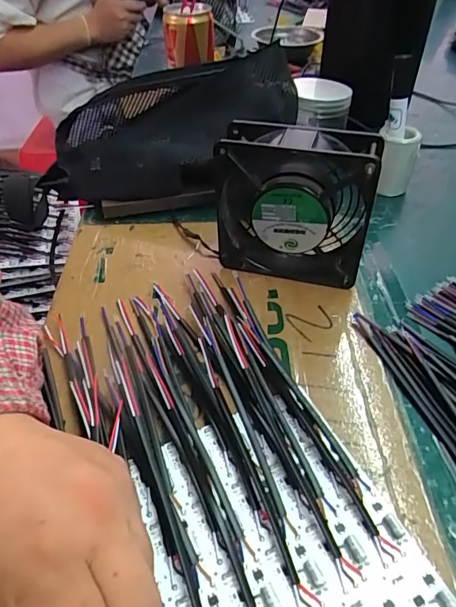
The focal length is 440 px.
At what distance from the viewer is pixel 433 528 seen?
24.4 cm

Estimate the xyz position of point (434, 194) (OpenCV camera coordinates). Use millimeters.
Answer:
(226, -120, 487)

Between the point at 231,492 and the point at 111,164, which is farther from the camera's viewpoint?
the point at 111,164

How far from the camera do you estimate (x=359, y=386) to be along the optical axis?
0.311 m

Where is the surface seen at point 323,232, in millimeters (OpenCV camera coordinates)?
(74, -55, 343)

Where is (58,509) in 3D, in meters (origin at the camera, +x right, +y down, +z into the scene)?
(-0.068, 0.082, 0.177)

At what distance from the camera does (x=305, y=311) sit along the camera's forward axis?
0.363 metres

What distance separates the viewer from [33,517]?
0.172 meters

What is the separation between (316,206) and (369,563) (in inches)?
9.09

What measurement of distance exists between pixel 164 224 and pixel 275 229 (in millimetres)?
144

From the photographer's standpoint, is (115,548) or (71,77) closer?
(115,548)

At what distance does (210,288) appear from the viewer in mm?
384

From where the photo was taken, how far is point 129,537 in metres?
0.189

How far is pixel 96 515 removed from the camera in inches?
7.17

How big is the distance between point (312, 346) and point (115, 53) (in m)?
0.945

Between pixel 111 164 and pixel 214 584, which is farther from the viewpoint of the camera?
pixel 111 164

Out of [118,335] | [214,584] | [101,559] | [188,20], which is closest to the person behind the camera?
[101,559]

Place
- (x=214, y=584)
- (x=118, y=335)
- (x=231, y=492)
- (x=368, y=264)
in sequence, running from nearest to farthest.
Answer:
(x=214, y=584) → (x=231, y=492) → (x=118, y=335) → (x=368, y=264)

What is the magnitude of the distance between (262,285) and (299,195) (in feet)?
0.303

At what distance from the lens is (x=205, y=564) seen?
235 millimetres

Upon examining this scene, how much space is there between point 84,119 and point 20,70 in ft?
2.088

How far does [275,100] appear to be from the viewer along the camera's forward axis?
474 millimetres

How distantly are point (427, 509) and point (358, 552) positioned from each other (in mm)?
51
